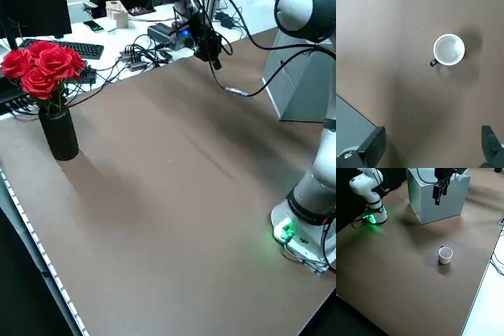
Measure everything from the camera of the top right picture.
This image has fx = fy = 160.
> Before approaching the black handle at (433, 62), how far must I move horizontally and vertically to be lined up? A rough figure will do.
Left: 2 centimeters and up: 4 centimeters.
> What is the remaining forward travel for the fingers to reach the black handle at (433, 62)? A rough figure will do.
Approximately 37 centimeters.
